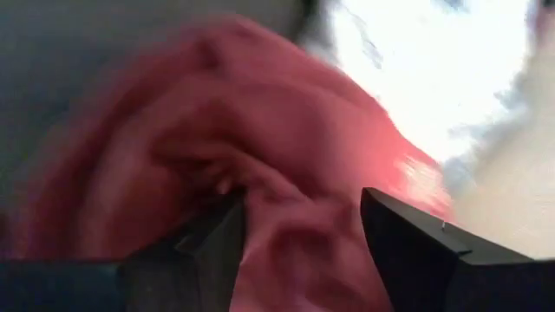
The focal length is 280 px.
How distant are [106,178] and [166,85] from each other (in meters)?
0.035

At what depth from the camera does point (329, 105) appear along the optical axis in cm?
11.1

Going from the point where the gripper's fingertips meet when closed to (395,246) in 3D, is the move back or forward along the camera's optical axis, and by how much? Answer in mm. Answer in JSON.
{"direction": "back", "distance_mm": 29}

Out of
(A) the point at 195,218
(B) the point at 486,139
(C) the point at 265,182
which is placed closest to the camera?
(A) the point at 195,218

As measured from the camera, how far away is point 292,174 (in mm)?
108

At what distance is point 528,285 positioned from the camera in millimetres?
42

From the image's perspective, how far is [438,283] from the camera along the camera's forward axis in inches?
2.44

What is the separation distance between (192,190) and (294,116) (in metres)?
0.045

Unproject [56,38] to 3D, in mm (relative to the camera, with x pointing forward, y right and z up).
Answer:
(90, -72, 38)

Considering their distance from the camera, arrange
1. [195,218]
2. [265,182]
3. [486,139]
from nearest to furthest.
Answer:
1. [195,218]
2. [265,182]
3. [486,139]

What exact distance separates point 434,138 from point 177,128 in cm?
16.7

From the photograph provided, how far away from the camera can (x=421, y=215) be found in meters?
0.079

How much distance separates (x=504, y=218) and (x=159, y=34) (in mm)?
254

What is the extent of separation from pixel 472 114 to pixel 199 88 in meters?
0.193

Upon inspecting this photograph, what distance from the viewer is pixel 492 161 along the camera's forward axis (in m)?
0.218

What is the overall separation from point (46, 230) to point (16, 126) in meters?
0.036

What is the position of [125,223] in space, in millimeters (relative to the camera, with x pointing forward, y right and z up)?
(88, -48, -21)

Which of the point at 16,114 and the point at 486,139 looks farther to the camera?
the point at 486,139

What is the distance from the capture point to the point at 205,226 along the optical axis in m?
0.071

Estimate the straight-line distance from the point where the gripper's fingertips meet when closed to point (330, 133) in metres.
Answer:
0.030

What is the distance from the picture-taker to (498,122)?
211 millimetres

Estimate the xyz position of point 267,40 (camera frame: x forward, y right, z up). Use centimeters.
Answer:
(10.5, -0.3, 4.3)

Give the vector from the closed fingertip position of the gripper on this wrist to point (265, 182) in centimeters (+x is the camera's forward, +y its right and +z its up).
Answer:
(-0.5, -1.5, 0.9)

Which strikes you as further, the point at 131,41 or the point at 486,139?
the point at 486,139

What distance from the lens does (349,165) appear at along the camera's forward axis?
0.115 m

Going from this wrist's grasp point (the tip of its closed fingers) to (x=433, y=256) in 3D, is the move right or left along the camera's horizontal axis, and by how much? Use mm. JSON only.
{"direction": "right", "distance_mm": 25}
